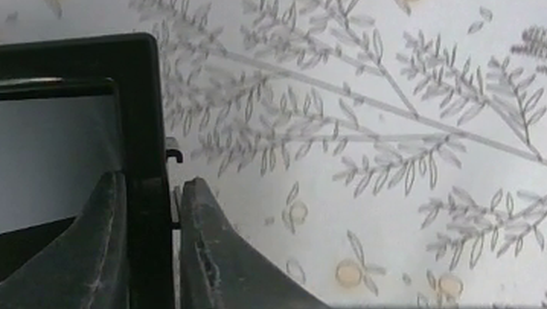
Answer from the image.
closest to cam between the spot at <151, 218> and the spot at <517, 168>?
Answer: For the spot at <151, 218> versus the spot at <517, 168>, closer to the camera is the spot at <151, 218>.
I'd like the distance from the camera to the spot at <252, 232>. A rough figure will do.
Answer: Relative to the camera, the spot at <252, 232> sits at a depth of 22 centimeters.
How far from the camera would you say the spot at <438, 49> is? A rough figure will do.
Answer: The distance between the lens and the spot at <438, 49> is 23 centimeters.
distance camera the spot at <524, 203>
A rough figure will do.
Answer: The spot at <524, 203> sits 24 centimeters from the camera.
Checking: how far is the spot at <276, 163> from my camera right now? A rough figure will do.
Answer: From the viewpoint of this photo, the spot at <276, 163> is 22 centimeters away.
